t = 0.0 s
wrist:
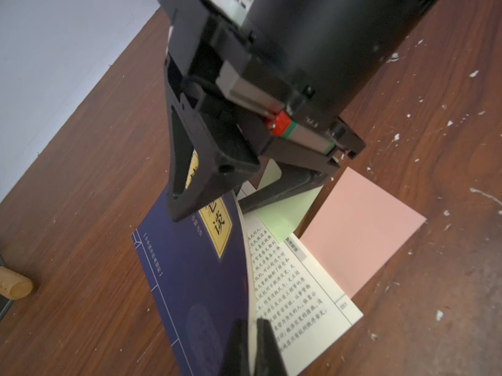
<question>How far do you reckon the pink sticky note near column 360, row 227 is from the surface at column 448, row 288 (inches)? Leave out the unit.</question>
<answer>2.3</answer>
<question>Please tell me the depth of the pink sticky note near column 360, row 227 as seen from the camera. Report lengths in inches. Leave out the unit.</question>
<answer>6.1</answer>
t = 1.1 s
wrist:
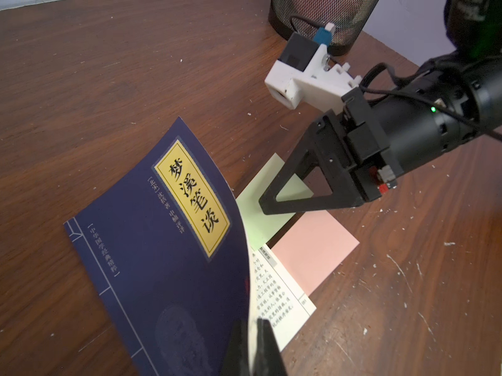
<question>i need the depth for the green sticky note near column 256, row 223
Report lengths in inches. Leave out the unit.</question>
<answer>8.2</answer>
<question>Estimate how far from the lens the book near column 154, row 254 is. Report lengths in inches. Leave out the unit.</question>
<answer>6.5</answer>
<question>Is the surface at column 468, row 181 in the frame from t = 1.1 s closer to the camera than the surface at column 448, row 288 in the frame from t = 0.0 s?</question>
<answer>no</answer>
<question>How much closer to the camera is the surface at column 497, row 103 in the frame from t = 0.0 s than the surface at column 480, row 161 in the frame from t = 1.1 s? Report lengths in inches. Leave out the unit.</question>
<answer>7.1</answer>
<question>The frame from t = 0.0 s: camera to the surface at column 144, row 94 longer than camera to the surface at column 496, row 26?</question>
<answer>yes</answer>
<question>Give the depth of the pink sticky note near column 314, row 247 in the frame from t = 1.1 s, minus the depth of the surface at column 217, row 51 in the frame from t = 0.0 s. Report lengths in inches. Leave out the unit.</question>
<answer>5.2</answer>
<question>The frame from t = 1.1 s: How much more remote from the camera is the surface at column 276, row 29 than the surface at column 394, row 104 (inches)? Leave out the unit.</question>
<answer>9.9</answer>
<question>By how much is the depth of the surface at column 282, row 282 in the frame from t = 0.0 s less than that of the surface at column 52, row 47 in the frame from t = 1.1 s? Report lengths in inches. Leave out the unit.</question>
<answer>4.4</answer>
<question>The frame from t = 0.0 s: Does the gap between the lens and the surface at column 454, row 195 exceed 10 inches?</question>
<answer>no</answer>
